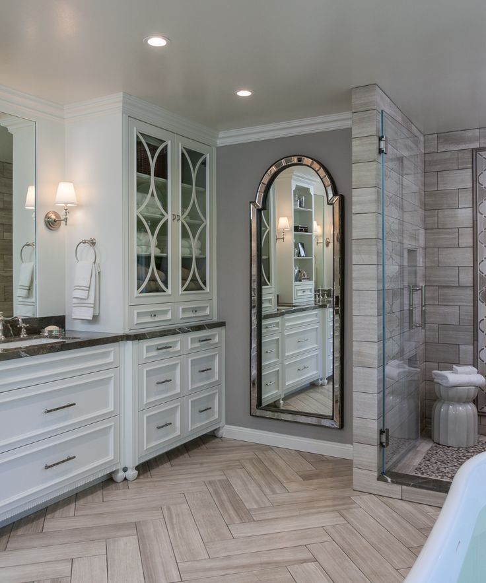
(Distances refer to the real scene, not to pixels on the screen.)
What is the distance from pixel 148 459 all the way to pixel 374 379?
1.69 m

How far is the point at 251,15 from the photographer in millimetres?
2389

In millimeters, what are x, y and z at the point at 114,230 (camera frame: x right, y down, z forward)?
(-847, -401, 3525)

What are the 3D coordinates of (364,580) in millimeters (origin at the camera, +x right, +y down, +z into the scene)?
(529, 1262, 2332)

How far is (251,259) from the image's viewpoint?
4219 millimetres

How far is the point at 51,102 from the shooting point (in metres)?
3.59

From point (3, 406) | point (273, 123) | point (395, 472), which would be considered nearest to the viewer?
point (3, 406)

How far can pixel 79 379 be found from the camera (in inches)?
124

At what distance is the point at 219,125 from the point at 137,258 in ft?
4.25

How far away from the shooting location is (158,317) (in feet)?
12.4

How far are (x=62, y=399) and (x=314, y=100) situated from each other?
8.03 ft

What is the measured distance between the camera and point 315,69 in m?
3.00

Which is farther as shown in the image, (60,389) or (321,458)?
(321,458)

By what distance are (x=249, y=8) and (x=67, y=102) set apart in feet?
5.80

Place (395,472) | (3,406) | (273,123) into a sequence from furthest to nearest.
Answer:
(273,123)
(395,472)
(3,406)

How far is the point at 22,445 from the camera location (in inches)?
110

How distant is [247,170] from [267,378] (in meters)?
1.67

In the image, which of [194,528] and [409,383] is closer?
[194,528]

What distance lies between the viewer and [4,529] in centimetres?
282

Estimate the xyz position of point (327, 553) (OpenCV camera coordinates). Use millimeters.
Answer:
(405, 1262, 2574)

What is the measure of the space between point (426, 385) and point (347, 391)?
104cm

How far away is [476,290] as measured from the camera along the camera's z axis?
437 centimetres

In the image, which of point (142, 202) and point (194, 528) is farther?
point (142, 202)
